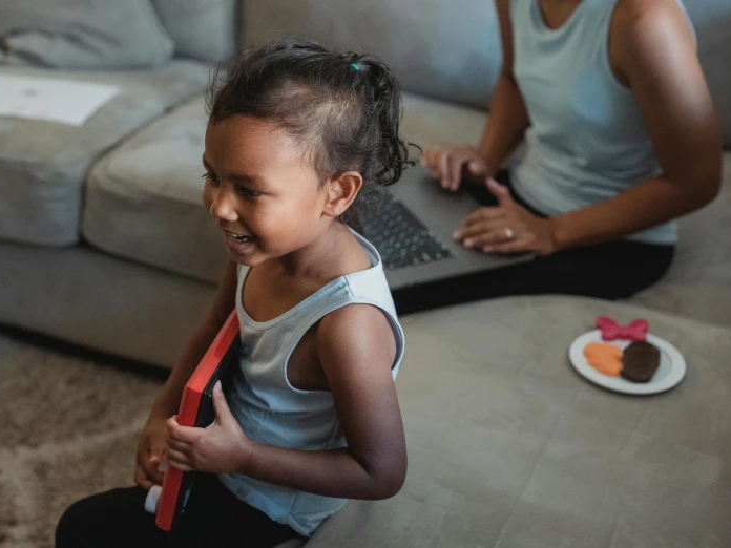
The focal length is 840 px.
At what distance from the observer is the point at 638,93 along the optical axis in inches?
43.7

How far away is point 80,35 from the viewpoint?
181cm

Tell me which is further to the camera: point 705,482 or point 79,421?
point 79,421

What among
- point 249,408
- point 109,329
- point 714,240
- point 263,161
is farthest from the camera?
point 109,329

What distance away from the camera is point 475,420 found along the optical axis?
100 cm

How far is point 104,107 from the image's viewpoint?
5.42ft

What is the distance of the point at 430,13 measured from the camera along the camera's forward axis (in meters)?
1.74

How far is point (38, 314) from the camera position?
5.42ft

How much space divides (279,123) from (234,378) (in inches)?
12.6

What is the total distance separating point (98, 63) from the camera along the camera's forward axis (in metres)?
1.83

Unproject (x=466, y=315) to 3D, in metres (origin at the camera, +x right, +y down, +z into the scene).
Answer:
(0.14, 0.06, 1.17)

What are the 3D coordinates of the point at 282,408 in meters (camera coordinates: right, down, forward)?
(-0.09, 0.14, 0.88)

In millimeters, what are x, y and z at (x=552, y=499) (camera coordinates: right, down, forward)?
(202, 242, 901)

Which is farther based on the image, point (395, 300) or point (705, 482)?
point (395, 300)

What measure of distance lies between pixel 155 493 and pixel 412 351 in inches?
14.7

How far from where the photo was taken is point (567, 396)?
3.38 feet

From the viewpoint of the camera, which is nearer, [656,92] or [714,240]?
[656,92]

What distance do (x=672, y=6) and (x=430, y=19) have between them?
0.73 m

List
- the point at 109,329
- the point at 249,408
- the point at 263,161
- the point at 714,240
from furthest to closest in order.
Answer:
1. the point at 109,329
2. the point at 714,240
3. the point at 249,408
4. the point at 263,161

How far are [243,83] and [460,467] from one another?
0.48 metres

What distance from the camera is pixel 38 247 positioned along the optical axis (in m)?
1.59

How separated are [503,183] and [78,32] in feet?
3.31

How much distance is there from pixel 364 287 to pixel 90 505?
0.44 meters
